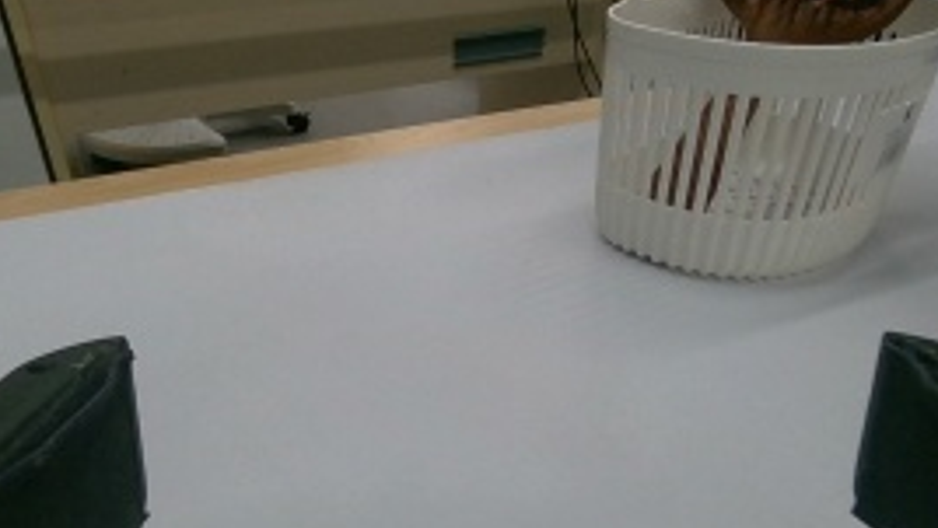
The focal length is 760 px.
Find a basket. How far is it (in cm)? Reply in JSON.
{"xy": [768, 145], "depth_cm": 28.7}
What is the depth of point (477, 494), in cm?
22.8
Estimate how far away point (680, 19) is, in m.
0.363
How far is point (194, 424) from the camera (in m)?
0.257
